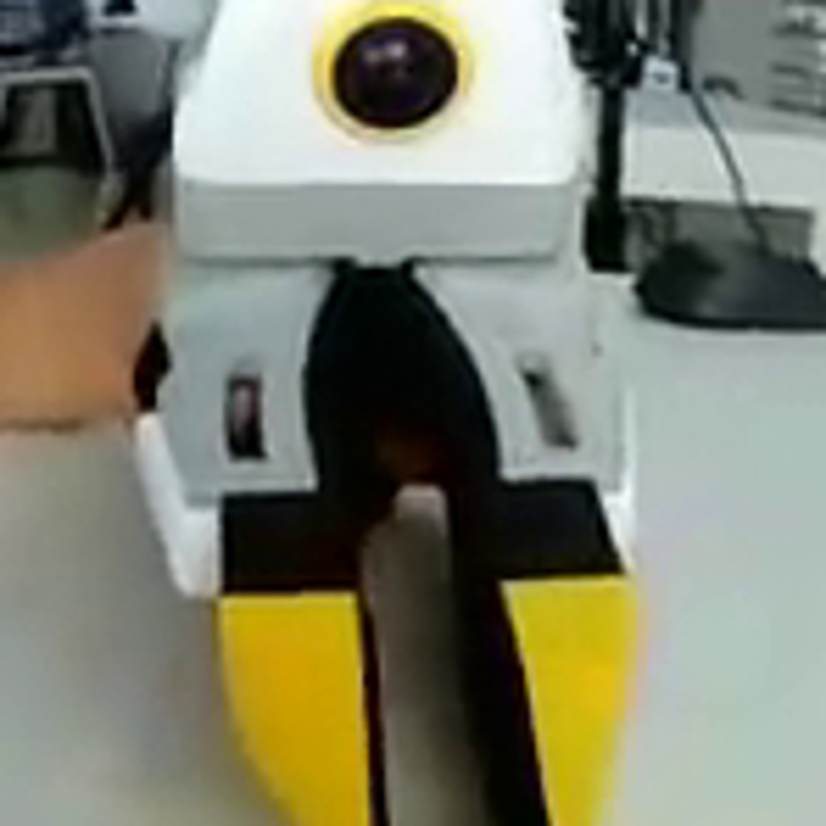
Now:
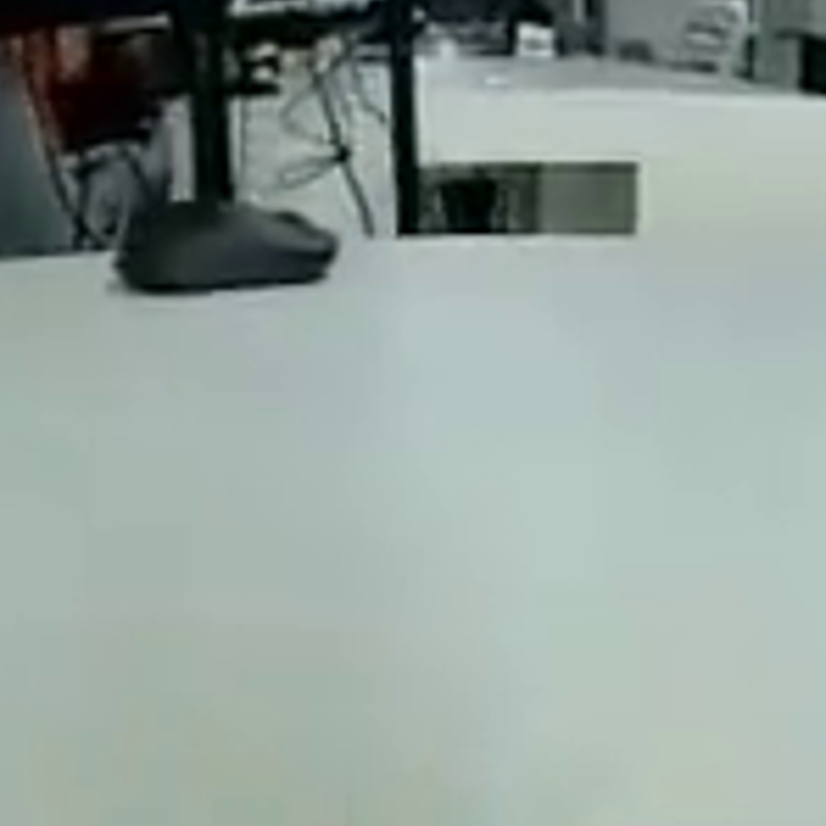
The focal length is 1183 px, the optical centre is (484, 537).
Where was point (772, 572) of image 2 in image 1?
out of view
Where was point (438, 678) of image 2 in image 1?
out of view
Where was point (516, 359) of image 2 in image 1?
out of view
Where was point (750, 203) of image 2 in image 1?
out of view
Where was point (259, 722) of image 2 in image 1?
out of view
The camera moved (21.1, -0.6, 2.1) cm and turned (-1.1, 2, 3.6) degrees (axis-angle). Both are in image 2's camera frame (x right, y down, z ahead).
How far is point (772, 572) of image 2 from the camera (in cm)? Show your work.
In image 1: out of view, so can't triangulate
Estimated depth: about 24.7 cm
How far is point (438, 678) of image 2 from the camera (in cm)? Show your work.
In image 1: out of view, so can't triangulate
Estimated depth: about 21.0 cm
